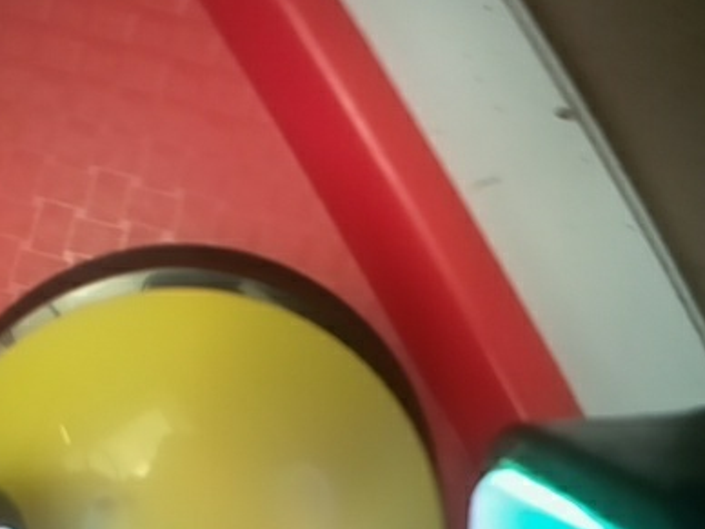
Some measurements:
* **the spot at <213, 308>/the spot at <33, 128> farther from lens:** The spot at <33, 128>.
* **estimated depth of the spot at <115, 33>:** 4.7 inches.
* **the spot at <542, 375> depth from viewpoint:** 4.5 inches.
